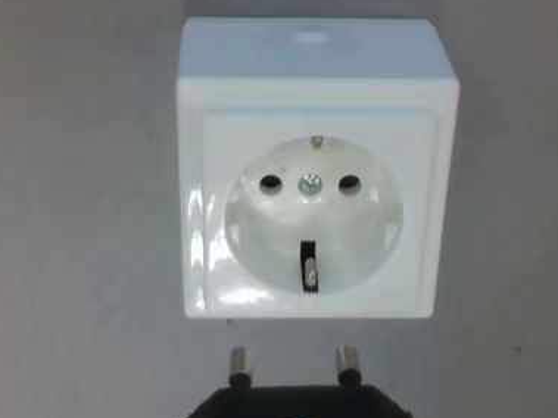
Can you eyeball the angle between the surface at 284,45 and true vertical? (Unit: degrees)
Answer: 1 deg
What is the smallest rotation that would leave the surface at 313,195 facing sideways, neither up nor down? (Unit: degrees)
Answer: 89 deg
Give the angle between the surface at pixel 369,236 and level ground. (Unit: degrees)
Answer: 63 deg
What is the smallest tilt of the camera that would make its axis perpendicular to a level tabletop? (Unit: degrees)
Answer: 27 deg
